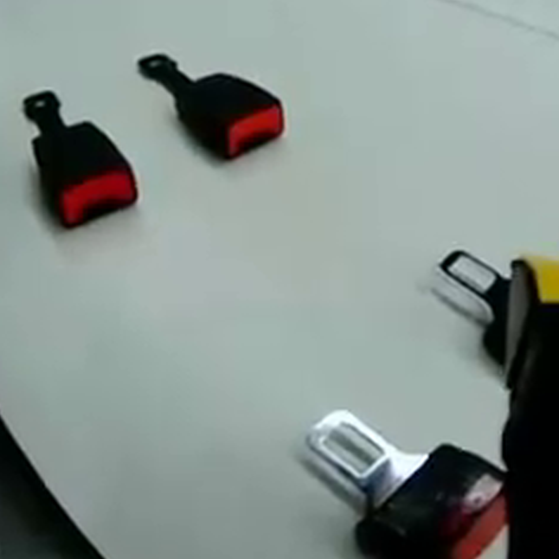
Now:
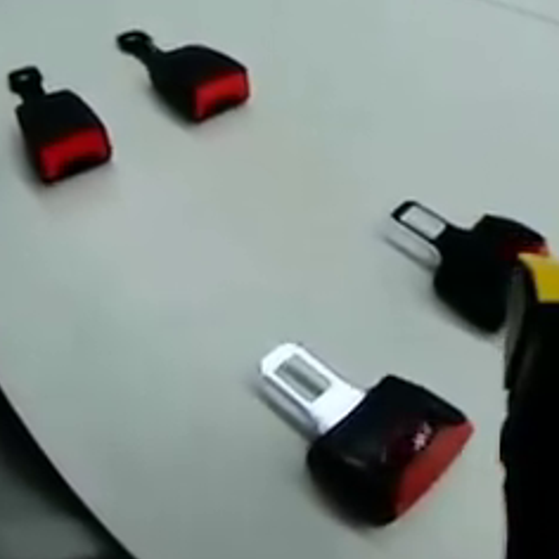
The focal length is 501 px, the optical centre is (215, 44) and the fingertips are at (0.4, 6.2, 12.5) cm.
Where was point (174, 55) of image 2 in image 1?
[202, 84]
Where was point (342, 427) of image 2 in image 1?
[395, 498]
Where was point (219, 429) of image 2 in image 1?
[262, 500]
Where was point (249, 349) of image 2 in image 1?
[294, 415]
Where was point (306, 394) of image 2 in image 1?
[358, 464]
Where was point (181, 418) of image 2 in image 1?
[222, 489]
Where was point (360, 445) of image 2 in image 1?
[411, 516]
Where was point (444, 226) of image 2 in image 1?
[494, 278]
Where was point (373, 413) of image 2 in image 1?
[426, 483]
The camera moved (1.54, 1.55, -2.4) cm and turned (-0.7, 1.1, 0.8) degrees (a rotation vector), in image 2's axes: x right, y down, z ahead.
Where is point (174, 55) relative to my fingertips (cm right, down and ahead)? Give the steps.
Match in image 1: (202, 84)
Lens distortion: small
Without the rotation = (202, 84) rotated by (0.7, -1.1, -0.8) degrees = (193, 78)
Parallax in y = 78 - 55 = 23 px
Pixels from centre = 78 - 44 = 34 px
Depth = (focal length * move down - pixels from centre * move ahead) / parallax = (501 * 1.55 - 34 * (-2.4)) / 23 = (776.55 - (-81.6)) / 23 = 858.15 / 23 = 37.3 cm
Right of the camera = (x - centre x) * depth / focal length = (174 - 215) * 37.3 / 501 = -3.1 cm
Down from the camera = (y - centre y) * depth / focal length = (55 - 44) * 37.3 / 501 = 0.8 cm
From the fingertips = (right, down, depth) - fingertips = (-3.1, 0.8, 37.3) - (0.4, 6.2, 12.5) = (-3.5, -5.4, 24.8) cm
Between the fingers? no
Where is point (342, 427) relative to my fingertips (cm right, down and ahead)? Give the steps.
Match in image 1: (395, 498)
Lens distortion: too large to triangulate
Depth: about 13.3 cm
Right of the camera: about 4.4 cm
Down from the camera: about 13.4 cm
From the fingertips = (right, down, depth) - fingertips = (4.4, 13.4, 13.3) - (0.4, 6.2, 12.5) = (4.0, 7.2, 0.8) cm
Between the fingers? no
